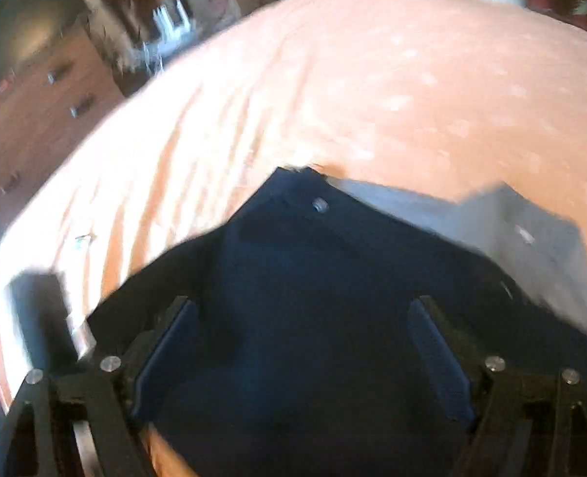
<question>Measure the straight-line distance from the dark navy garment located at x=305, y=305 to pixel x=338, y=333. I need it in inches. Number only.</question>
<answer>1.5</answer>
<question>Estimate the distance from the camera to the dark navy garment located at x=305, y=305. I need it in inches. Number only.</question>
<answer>9.9</answer>
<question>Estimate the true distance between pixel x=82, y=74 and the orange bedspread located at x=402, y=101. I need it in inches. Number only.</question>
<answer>47.3</answer>
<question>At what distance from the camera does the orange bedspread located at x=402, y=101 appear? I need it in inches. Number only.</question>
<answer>15.6</answer>
